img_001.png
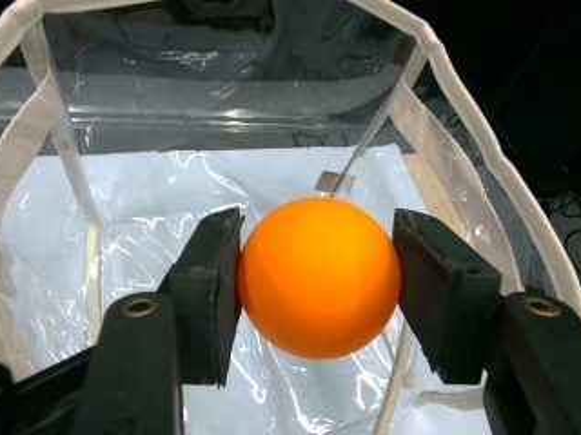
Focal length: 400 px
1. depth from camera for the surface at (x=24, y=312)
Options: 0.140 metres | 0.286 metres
0.286 metres
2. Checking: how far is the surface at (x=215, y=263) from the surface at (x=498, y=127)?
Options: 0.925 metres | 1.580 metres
1.580 metres
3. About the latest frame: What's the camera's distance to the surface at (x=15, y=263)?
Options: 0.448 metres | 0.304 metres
0.304 metres
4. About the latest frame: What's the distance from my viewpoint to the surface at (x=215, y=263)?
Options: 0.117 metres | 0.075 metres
0.075 metres
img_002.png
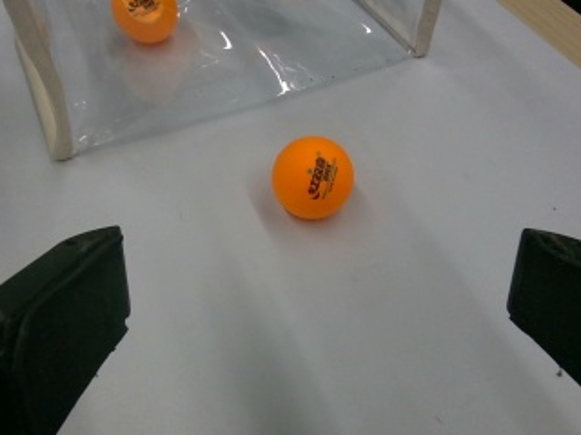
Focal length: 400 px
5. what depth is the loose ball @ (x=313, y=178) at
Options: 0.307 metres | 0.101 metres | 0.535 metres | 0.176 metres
0.176 metres
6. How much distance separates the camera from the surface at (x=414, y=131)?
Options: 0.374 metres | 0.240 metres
0.240 metres
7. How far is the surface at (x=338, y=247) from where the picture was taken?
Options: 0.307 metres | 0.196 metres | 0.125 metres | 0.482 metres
0.196 metres
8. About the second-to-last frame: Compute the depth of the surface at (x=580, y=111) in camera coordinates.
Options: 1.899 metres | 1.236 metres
1.236 metres
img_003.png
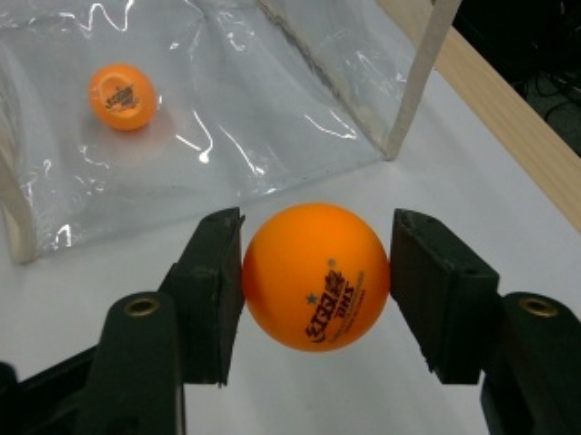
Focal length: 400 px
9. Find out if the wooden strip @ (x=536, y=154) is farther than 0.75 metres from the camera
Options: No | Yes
No
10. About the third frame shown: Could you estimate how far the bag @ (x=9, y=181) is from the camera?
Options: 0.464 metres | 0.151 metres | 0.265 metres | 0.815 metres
0.151 metres
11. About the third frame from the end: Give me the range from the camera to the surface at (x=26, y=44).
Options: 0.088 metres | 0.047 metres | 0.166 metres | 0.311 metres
0.166 metres
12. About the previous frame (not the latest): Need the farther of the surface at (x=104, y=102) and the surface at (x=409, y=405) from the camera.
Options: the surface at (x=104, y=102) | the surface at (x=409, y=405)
the surface at (x=104, y=102)
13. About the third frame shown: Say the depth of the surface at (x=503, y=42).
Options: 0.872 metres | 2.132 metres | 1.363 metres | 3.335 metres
1.363 metres
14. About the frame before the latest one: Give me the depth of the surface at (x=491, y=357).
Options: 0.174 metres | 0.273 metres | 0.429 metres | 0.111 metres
0.174 metres
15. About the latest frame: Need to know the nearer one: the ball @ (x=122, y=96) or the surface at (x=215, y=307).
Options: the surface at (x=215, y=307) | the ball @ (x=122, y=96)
the surface at (x=215, y=307)
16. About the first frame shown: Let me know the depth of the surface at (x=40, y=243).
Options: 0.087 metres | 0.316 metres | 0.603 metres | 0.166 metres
0.316 metres
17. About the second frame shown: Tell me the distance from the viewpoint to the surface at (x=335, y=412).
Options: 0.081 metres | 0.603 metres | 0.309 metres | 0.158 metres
0.158 metres
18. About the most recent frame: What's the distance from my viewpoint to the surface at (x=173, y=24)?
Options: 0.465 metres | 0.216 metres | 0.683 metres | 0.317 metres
0.317 metres
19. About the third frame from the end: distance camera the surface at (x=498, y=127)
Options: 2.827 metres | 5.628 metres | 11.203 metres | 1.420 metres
1.420 metres
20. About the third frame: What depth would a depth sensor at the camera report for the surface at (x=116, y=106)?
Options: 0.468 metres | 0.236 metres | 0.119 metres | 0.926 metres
0.236 metres
